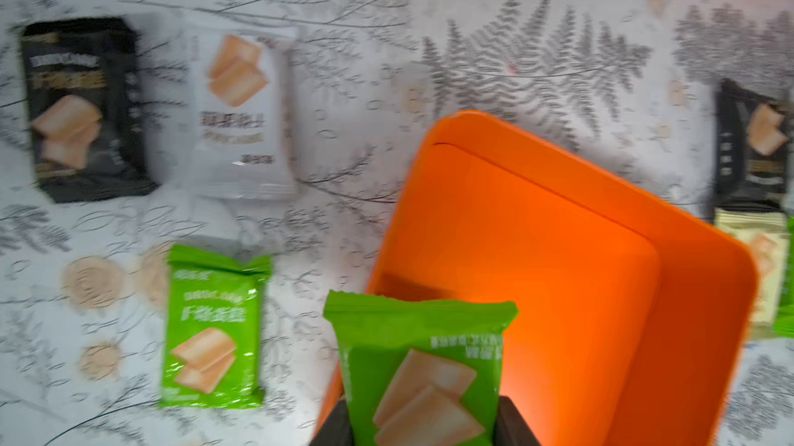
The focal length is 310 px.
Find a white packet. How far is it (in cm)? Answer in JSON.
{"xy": [237, 58], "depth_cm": 15.7}
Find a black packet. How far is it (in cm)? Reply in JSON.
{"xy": [79, 55], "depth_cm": 14.6}
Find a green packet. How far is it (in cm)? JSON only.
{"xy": [213, 321], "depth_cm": 16.0}
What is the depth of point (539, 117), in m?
0.198
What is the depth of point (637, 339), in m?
0.209
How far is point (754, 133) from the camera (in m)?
0.204
